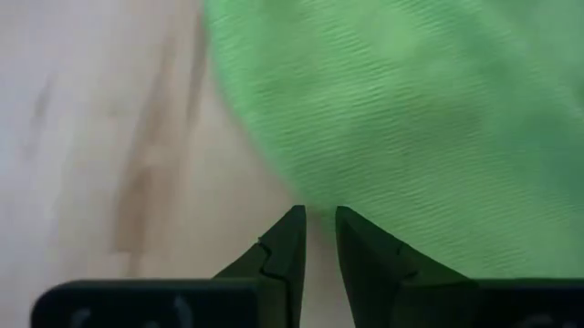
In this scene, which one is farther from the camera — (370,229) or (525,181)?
(525,181)

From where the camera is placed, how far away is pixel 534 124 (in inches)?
4.64

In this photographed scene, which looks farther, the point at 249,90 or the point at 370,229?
the point at 249,90

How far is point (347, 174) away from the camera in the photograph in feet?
0.374

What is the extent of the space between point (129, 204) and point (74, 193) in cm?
1.9

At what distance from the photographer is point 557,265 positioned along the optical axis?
11.7 cm

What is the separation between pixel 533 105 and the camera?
117mm

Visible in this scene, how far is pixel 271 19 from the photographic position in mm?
111

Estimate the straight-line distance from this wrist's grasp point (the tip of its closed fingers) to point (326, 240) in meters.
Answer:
0.010

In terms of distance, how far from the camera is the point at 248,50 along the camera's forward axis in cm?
11.1

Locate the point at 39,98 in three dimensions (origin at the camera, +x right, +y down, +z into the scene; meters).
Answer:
(-0.092, -0.025, 0.106)

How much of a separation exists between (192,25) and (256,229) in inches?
3.21

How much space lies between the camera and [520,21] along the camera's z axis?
4.67 inches

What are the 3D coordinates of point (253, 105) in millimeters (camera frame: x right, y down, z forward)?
(-16, -24, 113)

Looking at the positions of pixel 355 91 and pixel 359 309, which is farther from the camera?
pixel 355 91

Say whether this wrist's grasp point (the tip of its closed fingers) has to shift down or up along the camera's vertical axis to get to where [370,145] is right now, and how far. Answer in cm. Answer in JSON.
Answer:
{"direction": "up", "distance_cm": 2.7}

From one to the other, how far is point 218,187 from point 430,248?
0.277 ft

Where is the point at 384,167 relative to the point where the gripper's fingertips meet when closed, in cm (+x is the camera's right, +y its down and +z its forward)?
(2.5, -1.9, 0.6)

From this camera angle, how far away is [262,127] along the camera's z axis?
113mm

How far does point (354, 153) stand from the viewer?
0.374ft

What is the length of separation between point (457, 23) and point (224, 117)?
0.101 meters

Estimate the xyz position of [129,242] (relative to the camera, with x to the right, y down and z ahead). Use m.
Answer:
(-0.059, 0.027, 0.104)

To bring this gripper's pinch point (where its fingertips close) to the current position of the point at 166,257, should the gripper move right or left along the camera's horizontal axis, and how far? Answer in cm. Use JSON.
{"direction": "left", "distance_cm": 5.6}

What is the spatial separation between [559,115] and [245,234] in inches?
5.23

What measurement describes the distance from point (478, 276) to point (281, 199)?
3.26 inches
